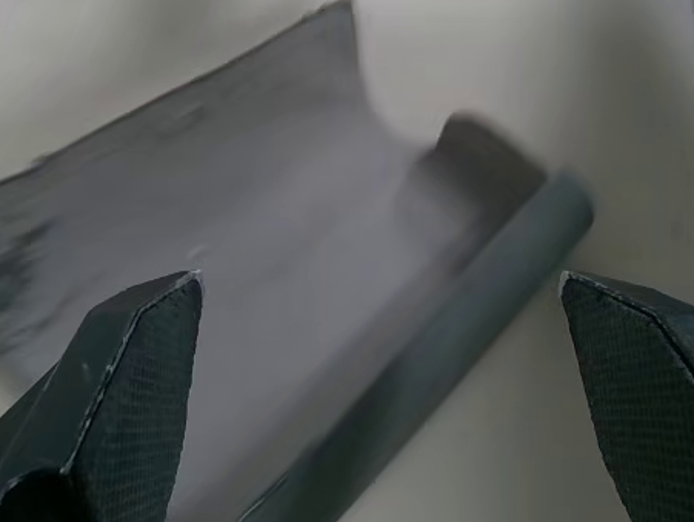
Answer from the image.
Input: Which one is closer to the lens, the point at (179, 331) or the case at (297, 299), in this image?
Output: point at (179, 331)
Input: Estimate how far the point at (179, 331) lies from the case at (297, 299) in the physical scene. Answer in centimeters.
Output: 8.2
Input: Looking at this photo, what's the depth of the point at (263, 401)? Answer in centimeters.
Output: 15.3
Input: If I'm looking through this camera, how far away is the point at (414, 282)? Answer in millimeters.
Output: 181
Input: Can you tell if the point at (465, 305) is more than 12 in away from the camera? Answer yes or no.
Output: no
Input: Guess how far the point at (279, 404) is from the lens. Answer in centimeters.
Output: 15.3
